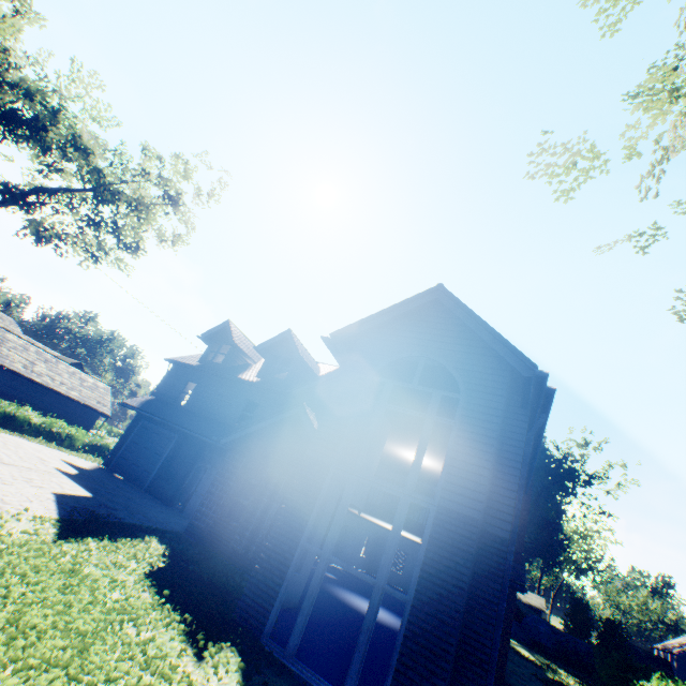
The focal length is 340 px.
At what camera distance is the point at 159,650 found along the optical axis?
562cm

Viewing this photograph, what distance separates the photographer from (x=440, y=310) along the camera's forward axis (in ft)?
31.7

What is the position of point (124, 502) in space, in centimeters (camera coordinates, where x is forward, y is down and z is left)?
(1293, 600, 822)

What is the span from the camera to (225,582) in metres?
8.63

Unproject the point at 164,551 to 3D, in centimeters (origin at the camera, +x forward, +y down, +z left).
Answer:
(925, 562, 481)

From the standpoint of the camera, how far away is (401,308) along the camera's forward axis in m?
9.49

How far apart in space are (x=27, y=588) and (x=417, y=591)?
6821mm

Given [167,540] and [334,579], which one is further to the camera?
[334,579]

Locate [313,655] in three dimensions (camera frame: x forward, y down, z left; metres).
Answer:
(7.14, 6.51, 0.61)

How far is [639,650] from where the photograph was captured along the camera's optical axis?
190ft

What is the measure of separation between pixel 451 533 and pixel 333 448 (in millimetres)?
3125

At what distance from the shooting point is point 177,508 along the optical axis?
16125 millimetres

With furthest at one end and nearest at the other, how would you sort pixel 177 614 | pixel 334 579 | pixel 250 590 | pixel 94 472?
pixel 334 579
pixel 94 472
pixel 250 590
pixel 177 614

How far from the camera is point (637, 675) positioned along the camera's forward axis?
826 inches

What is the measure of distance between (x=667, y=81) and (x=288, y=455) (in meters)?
13.0

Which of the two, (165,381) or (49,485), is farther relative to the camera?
(165,381)

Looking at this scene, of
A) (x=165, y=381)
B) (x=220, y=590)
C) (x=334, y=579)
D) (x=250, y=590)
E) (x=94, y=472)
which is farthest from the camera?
(x=165, y=381)

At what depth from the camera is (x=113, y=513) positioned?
1076 cm

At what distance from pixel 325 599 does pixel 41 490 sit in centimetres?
994

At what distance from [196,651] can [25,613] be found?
2.66 m

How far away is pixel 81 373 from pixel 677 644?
98079 millimetres

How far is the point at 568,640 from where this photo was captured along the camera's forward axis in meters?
31.7

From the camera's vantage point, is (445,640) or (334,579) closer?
(445,640)
